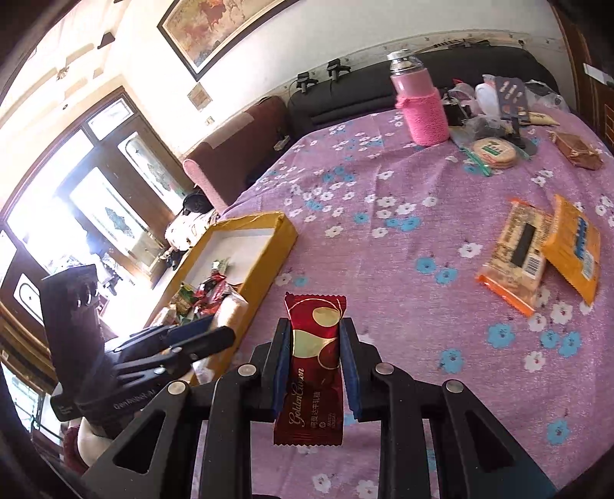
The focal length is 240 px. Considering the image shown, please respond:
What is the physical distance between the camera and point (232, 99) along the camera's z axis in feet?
6.011

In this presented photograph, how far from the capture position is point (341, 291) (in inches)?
10.41

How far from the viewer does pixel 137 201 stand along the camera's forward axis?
8.101 ft

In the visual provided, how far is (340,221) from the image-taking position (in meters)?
0.342

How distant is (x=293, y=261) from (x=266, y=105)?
1.740 meters

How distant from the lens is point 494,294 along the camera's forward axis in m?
0.170

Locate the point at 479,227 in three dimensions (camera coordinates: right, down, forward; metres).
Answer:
(0.193, -0.042, 0.222)

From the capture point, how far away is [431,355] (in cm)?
17.3

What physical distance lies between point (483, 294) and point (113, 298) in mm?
4693

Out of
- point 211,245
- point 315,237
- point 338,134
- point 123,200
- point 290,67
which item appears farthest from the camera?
point 123,200

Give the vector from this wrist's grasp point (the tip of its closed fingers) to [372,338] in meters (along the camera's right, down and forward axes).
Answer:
(0.055, 0.034, 0.082)

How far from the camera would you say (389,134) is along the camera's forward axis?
470 mm

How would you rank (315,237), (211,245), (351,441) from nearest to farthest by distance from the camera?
(351,441)
(315,237)
(211,245)

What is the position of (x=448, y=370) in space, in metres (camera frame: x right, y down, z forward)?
(0.111, 0.087, 0.156)

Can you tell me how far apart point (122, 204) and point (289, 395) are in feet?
11.322

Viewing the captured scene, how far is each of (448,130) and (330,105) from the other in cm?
129.2

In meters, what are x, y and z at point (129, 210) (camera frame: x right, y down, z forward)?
(-2.452, -0.715, 2.397)

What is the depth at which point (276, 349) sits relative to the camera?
0.291 ft

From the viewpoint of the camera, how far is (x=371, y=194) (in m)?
0.345

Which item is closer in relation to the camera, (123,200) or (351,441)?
(351,441)

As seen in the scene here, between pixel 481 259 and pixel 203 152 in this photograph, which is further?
pixel 203 152

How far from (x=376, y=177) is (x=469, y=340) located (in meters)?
0.290

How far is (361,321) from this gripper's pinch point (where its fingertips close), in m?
0.112

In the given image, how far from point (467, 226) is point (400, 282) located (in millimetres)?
110

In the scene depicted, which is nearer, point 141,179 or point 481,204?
point 481,204

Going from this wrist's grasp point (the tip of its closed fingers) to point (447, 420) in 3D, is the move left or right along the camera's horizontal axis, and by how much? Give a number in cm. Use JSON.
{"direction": "right", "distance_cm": 4.0}

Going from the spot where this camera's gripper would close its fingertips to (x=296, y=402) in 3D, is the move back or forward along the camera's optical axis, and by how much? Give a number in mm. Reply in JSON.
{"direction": "back", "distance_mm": 42}
